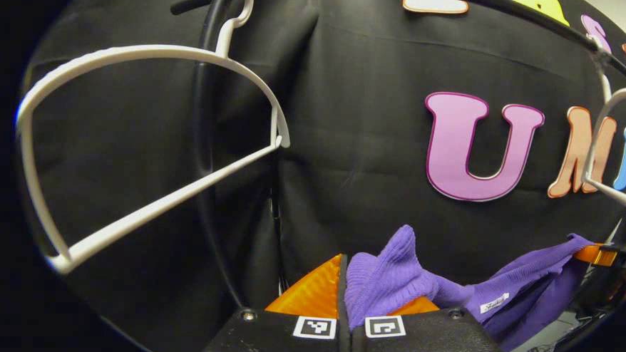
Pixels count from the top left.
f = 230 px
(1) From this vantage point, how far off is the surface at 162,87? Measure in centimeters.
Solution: roughly 21.8 cm
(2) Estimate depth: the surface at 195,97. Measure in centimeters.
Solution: roughly 14.0 cm
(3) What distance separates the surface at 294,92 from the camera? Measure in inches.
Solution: roughly 18.9 in
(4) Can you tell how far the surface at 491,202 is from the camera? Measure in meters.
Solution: roughly 0.432 m
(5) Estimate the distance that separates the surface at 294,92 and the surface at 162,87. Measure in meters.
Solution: roughly 0.315 m
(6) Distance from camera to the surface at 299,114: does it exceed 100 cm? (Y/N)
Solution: N
